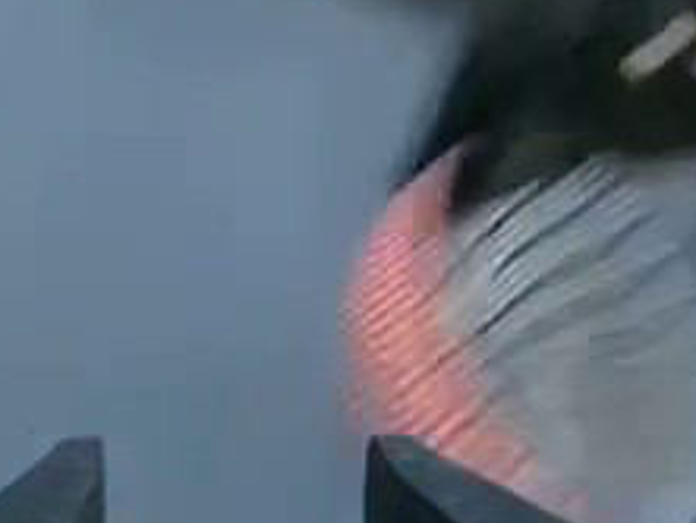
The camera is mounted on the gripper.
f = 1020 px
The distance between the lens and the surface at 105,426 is 353 millimetres.
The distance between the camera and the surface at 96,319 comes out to 374 millimetres.
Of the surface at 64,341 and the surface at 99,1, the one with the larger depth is the surface at 99,1.
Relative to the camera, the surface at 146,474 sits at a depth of 352 millimetres.
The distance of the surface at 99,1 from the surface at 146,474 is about 223 millimetres.
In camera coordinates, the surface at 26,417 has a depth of 342 millimetres.
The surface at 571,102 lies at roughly 263 millimetres from the camera.
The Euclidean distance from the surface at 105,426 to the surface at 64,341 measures 36 millimetres.
